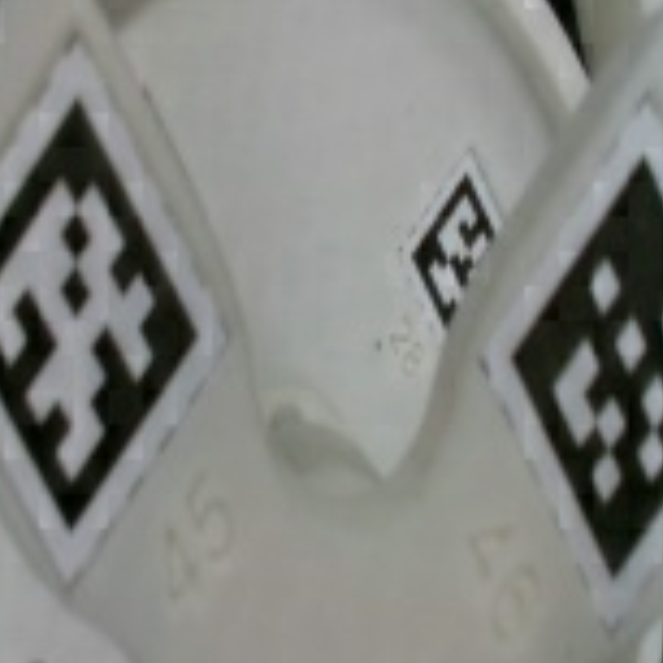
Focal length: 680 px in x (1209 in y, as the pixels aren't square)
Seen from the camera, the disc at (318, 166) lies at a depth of 19.0 centimetres.
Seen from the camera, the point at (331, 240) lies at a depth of 19.1 centimetres.
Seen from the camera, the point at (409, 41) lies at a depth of 19.2 centimetres.
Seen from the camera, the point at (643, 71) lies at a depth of 8.4 centimetres.
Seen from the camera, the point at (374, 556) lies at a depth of 8.1 centimetres.
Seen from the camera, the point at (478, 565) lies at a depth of 8.3 centimetres.
